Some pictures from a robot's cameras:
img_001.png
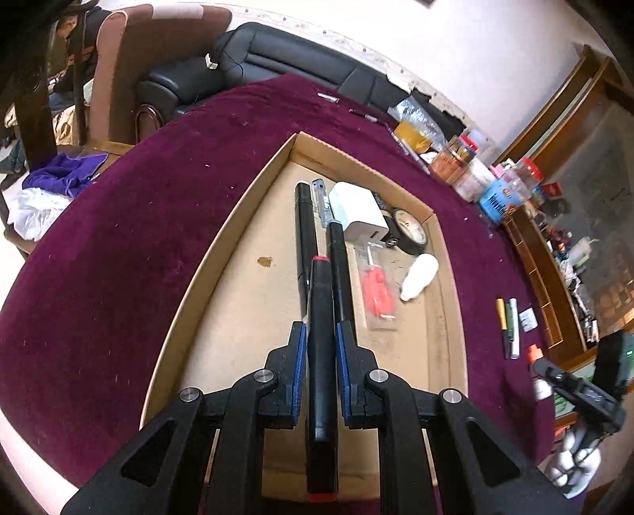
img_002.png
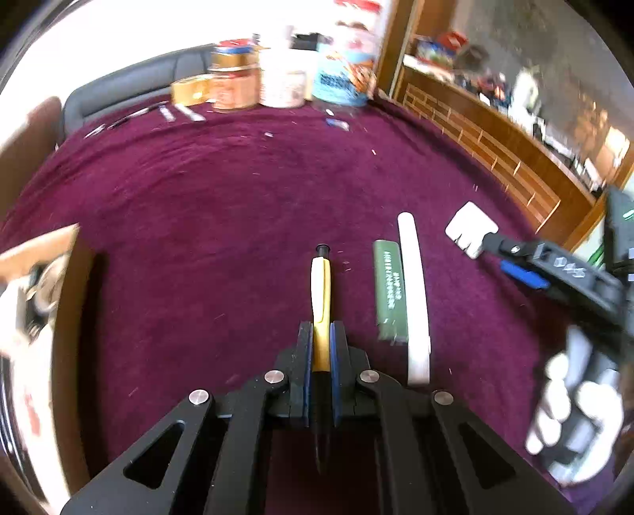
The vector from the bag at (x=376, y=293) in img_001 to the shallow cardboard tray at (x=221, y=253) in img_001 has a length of 12.5 cm.
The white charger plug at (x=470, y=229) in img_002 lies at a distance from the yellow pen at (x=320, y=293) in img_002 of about 17.2 cm.
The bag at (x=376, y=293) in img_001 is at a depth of 19.8 cm.
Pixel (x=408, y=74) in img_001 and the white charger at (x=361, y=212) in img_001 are 168.8 cm apart.
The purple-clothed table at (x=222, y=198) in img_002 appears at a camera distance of 21.2 cm.
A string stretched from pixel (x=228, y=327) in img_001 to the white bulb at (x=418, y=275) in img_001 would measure 17.9 cm.
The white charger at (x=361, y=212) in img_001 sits 22.2 cm from the camera.
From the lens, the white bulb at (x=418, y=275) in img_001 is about 22.7 cm away.
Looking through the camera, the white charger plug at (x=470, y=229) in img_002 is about 20.5 cm away.
